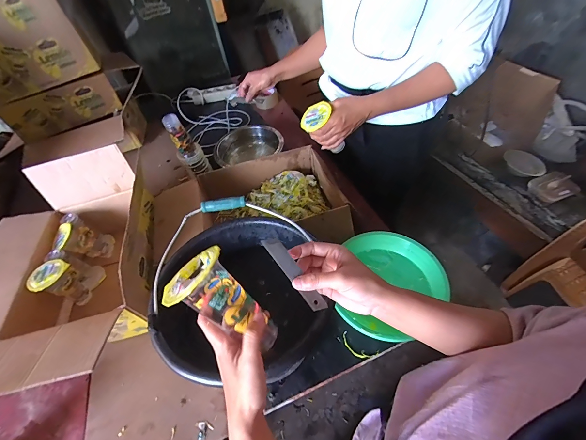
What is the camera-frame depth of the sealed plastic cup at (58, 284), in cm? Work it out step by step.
Edge pixels: (27, 278), (91, 295)
Physical size across the view ≈ 15.2 cm
Size in pixels = sqrt((91 - 27)^2 + (295 - 278)^2) = 66 px
Focal length ≈ 280 px
Depth = focal length * physical size / size in pixels = 280 * 15.2 / 66 = 64.5 cm
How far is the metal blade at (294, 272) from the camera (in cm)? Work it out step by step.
Edge pixels: (268, 239), (322, 309)
Physical size across the view ≈ 9.9 cm
Size in pixels = sqrt((322 - 268)^2 + (309 - 239)^2) = 88 px
Depth = focal length * physical size / size in pixels = 280 * 9.9 / 88 = 31.5 cm
